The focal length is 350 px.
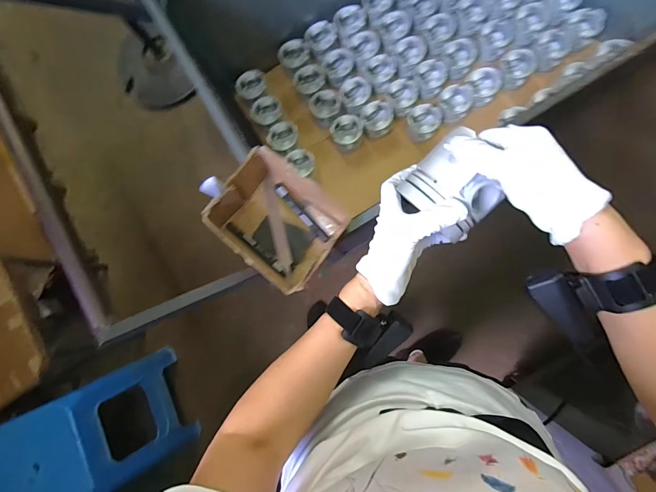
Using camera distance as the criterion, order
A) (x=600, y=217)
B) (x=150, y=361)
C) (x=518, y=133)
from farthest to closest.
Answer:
(x=150, y=361) > (x=518, y=133) > (x=600, y=217)

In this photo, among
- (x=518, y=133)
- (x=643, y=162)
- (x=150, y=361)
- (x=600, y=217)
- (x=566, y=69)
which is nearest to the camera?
(x=600, y=217)

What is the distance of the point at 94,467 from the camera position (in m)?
0.892

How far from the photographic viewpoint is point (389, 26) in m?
1.094

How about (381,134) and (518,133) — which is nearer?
(518,133)

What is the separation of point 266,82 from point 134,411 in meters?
1.233

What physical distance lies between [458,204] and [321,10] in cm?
110.0

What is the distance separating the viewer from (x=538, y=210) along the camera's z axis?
30.9 centimetres

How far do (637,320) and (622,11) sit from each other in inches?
45.80

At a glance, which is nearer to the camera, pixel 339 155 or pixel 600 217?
pixel 600 217

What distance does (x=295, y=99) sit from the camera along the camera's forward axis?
1224 millimetres

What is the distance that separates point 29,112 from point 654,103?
243.4cm

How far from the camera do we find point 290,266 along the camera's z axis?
577 mm

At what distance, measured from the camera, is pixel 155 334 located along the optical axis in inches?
51.13

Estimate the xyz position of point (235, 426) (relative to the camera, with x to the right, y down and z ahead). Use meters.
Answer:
(-0.087, 0.171, 0.332)

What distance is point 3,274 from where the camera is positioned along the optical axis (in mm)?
917

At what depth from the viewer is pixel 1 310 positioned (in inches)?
35.05

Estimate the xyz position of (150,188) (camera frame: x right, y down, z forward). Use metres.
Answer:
(-0.705, -0.230, 1.398)

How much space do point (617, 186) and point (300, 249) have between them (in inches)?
56.13

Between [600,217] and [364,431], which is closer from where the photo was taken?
[600,217]

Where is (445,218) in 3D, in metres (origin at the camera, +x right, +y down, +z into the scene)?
(0.116, -0.027, 0.348)

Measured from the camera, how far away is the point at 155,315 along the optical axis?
51.3 centimetres

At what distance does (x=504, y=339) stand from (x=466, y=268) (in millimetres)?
262
